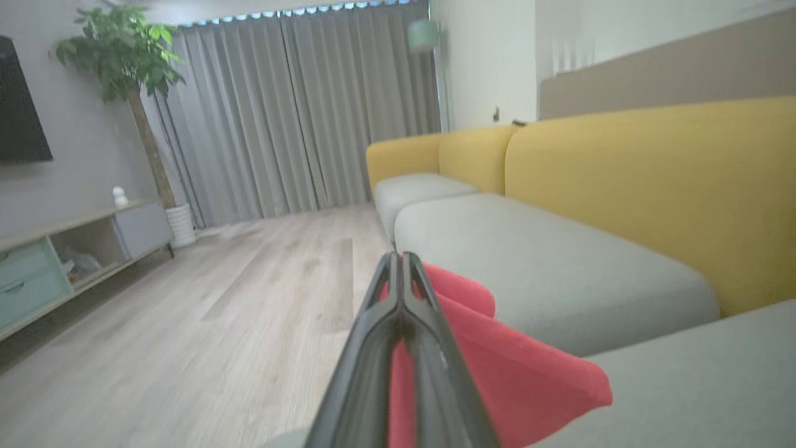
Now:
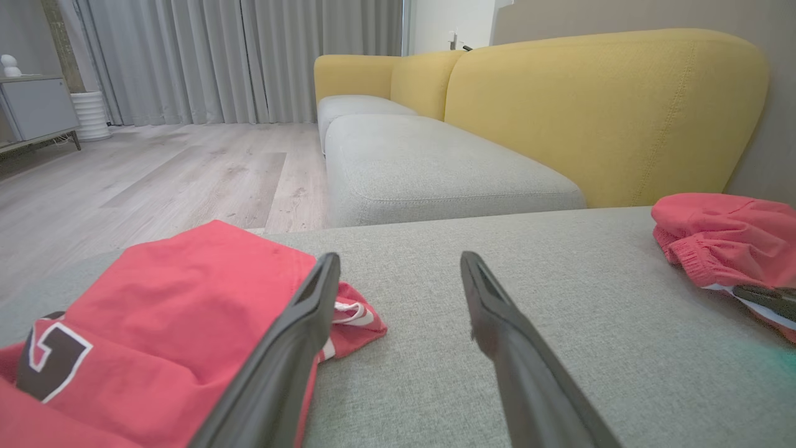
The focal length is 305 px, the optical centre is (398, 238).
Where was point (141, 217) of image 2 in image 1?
[239, 328]
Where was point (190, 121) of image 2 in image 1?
[261, 215]
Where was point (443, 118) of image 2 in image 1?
[504, 192]
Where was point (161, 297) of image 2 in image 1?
out of view
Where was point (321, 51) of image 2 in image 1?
[368, 135]
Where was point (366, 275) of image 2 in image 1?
out of view
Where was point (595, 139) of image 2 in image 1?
[706, 219]
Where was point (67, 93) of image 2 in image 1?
[163, 211]
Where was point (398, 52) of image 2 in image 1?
[438, 126]
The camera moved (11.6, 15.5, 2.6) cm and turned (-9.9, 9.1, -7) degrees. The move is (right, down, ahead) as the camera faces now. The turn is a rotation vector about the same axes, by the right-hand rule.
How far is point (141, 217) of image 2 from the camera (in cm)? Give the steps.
Match in image 1: (239, 328)
Lens distortion: too large to triangulate
Estimated depth ≈ 118.6 cm
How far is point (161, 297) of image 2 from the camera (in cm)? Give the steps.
Match in image 1: out of view, so can't triangulate
Estimated depth ≈ 18.6 cm
